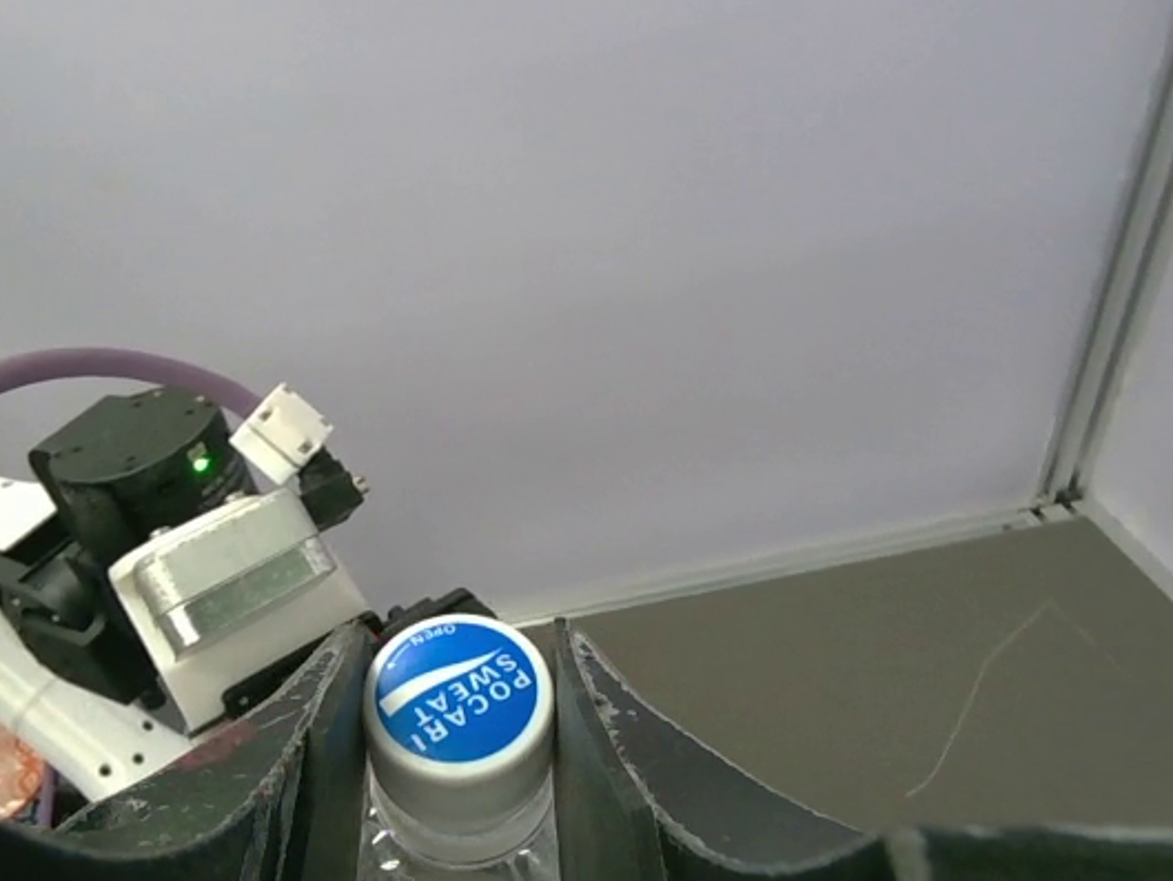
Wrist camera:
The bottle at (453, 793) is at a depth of 12.3 cm.
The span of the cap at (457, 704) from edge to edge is 2.6 cm.
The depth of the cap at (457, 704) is 12.6 cm.
